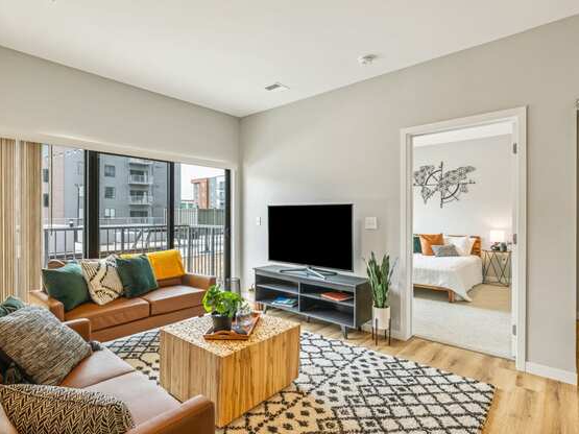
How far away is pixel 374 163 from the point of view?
353 cm

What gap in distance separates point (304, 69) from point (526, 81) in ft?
6.42

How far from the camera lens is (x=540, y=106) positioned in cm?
250

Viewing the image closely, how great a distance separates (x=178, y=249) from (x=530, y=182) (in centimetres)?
395

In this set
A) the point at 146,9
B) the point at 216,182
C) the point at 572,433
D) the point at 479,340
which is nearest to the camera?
the point at 572,433

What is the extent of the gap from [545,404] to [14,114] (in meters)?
4.80

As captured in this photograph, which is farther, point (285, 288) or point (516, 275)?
point (285, 288)

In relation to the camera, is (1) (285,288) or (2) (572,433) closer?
(2) (572,433)

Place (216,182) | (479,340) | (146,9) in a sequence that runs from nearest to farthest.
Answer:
(146,9)
(479,340)
(216,182)

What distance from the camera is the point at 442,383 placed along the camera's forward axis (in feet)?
7.88

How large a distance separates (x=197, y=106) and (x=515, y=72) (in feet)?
11.9

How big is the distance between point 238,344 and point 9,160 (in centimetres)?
288

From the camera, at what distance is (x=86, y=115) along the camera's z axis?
3.55 metres

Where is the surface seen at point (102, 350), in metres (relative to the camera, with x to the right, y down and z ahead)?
(-1.12, 0.80, 2.06)

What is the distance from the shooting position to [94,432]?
1034 mm

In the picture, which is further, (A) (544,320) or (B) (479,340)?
(B) (479,340)

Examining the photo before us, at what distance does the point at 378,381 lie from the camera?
8.06 feet

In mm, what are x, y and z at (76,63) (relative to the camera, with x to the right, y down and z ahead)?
(-2073, -1504, 3357)

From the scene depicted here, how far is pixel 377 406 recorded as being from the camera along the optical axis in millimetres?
2140

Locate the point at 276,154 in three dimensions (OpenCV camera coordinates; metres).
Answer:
(-0.16, -0.85, 4.57)

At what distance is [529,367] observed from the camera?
100 inches

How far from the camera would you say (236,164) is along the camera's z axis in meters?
5.03

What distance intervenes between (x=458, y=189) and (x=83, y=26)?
20.3 feet
